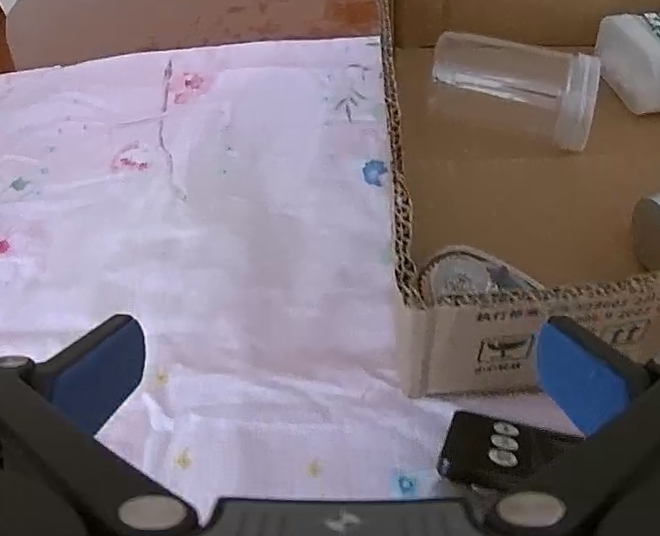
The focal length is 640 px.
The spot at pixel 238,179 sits 35.2 centimetres from the camera.
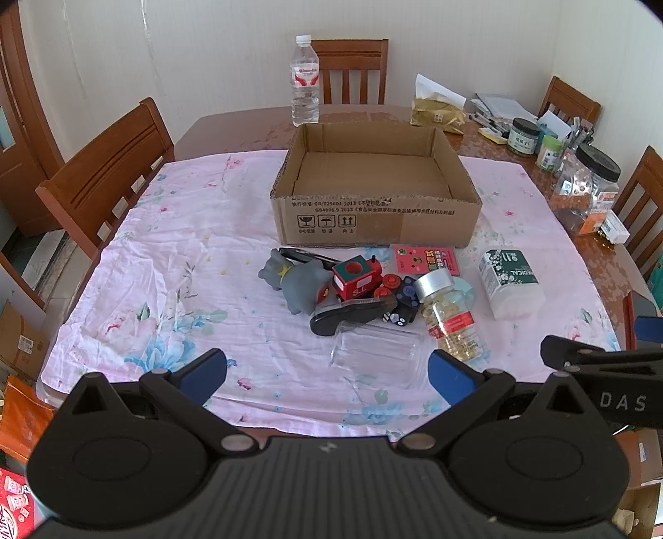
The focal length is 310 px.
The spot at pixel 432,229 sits 35.7 centimetres from the camera.
